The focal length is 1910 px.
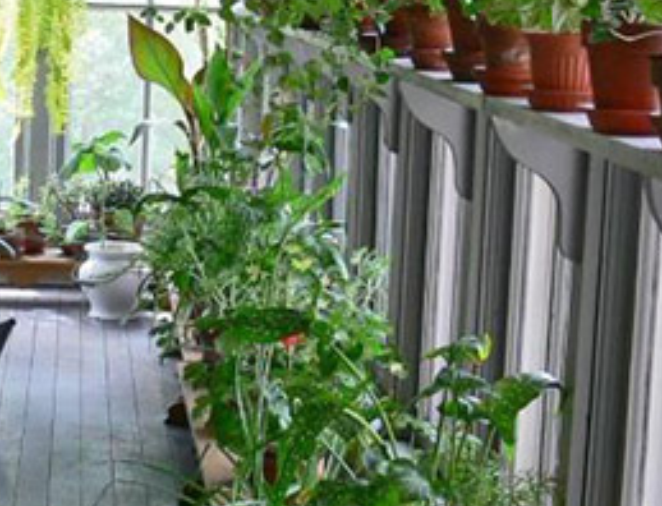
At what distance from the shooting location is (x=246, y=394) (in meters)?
3.84

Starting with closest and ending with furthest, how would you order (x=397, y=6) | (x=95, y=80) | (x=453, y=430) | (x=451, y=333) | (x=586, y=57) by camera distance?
(x=586, y=57) < (x=453, y=430) < (x=397, y=6) < (x=451, y=333) < (x=95, y=80)

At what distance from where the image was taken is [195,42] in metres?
8.48

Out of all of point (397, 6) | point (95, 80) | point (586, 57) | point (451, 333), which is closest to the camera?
point (586, 57)

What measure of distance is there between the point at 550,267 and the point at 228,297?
38.5 inches

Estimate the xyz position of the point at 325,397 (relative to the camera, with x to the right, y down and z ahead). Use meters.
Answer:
(-0.01, 0.23, 3.13)

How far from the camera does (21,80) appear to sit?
22.7 feet

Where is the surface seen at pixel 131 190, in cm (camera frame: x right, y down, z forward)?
(-82, -26, 778)

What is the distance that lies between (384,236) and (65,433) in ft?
4.19

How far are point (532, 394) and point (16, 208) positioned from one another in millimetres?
5445

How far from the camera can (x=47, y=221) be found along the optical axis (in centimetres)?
807

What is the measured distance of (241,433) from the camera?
12.4ft

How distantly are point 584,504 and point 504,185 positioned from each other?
957 mm

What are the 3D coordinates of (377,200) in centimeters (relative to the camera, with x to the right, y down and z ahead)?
(13, -15, 549)

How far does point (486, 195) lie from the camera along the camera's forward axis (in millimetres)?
3891

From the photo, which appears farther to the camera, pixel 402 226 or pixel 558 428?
pixel 402 226

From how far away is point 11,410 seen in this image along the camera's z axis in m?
6.19

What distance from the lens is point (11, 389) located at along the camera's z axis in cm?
648

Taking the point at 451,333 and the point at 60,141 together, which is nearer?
the point at 451,333

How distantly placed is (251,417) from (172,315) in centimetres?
198

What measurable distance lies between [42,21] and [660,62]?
4.80m

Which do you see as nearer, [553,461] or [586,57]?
[586,57]

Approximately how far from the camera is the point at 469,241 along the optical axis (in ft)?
13.1
